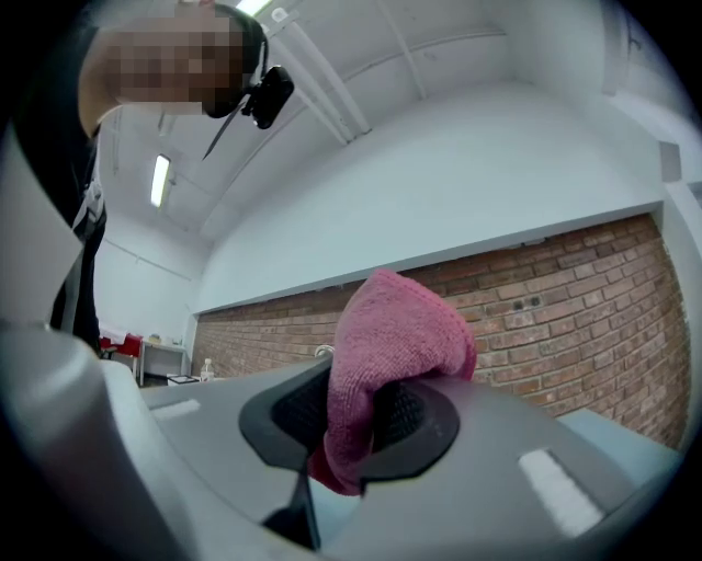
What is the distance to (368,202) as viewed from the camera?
2.794 feet

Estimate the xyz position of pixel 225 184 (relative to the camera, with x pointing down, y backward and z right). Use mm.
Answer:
(-1434, -2015, -2036)

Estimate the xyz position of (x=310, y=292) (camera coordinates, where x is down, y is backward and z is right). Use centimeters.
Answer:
(10.5, -101.7, -27.5)

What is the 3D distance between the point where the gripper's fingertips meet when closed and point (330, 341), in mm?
769

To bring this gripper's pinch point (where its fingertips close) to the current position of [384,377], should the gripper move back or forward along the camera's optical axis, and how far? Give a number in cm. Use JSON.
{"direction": "back", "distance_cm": 3.2}

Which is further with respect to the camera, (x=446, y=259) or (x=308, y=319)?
(x=308, y=319)

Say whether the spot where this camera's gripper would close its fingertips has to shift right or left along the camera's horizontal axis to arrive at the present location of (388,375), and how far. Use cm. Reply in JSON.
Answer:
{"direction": "right", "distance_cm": 2.4}

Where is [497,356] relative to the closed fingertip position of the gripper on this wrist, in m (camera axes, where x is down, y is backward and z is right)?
(0.228, -0.324, 0.499)

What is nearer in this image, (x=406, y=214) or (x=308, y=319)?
(x=406, y=214)

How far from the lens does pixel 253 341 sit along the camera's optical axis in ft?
3.89

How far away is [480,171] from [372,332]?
2.903 ft

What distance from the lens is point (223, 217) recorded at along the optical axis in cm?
256.7

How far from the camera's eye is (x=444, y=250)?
55.1 centimetres

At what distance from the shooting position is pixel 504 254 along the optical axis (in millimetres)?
527

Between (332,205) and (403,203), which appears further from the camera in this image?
(332,205)

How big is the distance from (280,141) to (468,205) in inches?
82.74

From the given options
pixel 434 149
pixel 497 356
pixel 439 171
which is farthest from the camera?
pixel 434 149

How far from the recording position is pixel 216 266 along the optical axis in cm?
223.0

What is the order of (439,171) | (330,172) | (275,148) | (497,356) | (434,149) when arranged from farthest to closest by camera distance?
(275,148), (330,172), (434,149), (439,171), (497,356)

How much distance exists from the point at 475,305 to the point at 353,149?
144.2 centimetres

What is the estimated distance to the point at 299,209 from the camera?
123.9 cm

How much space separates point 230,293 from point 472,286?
1.96 meters

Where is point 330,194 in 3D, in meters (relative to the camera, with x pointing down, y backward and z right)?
(-0.568, -1.082, -0.168)

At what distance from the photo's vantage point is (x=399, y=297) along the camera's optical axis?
9.5 centimetres

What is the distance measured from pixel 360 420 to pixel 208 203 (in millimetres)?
3706

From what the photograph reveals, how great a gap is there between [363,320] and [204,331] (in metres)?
3.34

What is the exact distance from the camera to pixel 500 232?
0.45 meters
